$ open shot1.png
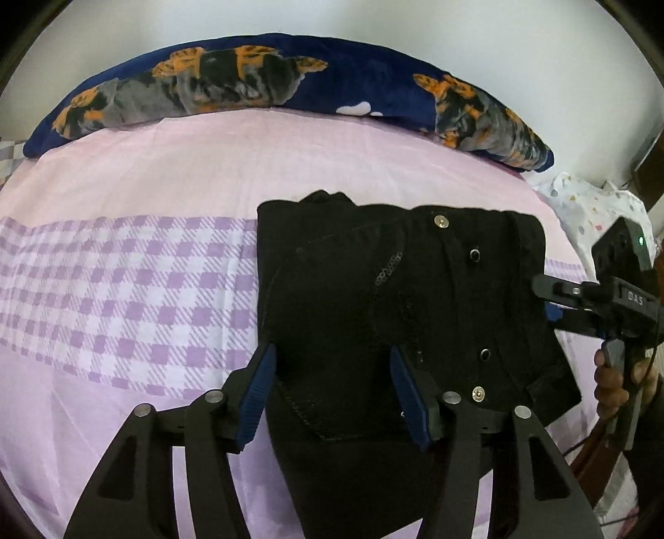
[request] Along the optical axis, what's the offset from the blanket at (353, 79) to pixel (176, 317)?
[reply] Approximately -5.0 inches
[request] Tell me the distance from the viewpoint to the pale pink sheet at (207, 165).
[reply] Approximately 8.5 inches
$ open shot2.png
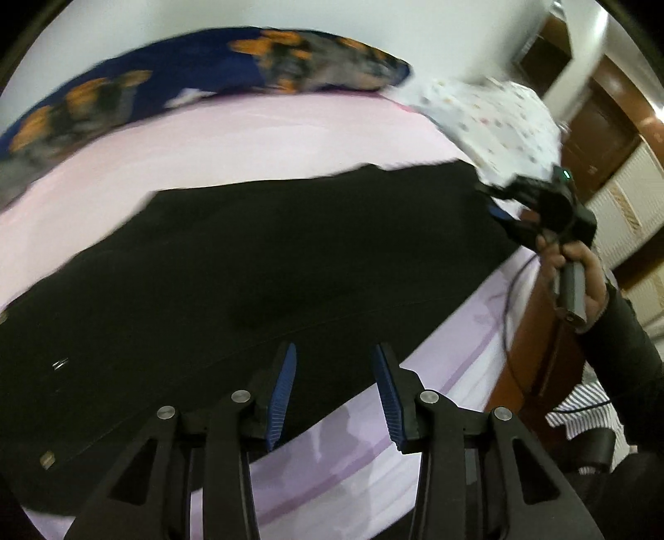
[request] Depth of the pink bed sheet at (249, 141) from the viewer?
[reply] Approximately 10.3 inches
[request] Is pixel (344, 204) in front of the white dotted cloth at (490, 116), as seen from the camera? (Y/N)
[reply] Y
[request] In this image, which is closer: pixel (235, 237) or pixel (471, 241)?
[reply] Pixel (235, 237)
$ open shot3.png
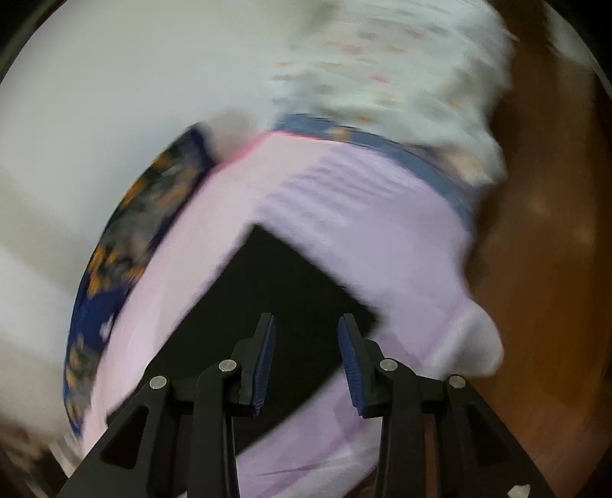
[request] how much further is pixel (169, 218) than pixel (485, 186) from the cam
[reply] Approximately 8.2 inches
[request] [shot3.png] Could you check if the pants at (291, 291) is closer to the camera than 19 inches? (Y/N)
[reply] Y
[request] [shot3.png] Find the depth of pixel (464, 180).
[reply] Approximately 9.8 inches
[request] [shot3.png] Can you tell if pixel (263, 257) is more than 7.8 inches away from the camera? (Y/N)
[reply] Y
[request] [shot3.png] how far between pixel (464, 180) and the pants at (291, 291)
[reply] Approximately 10.5 inches
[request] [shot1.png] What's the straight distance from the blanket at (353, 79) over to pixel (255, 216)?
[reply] Approximately 9.9 inches
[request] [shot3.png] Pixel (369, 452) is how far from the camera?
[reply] Approximately 5.1 inches
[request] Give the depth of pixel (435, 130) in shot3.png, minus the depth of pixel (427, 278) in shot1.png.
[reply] 6.2 inches
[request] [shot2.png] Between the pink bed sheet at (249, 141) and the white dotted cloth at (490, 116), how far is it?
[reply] Approximately 36.9 inches
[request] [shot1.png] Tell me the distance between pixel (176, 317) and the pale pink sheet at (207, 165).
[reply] Approximately 6.3 inches
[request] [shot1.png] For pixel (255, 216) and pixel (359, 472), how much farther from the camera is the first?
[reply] Approximately 3.9 inches
